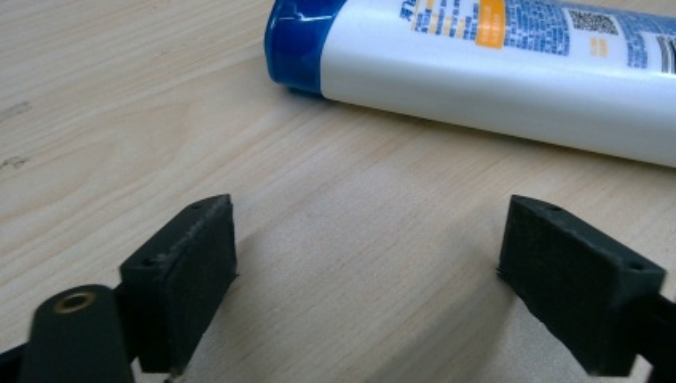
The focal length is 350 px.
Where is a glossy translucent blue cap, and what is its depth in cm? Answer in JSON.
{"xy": [302, 18], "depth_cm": 11.3}
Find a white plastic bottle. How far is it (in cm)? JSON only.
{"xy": [547, 71], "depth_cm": 10.4}
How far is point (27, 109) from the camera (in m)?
0.134
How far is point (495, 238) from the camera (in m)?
0.108
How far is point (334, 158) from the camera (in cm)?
12.3
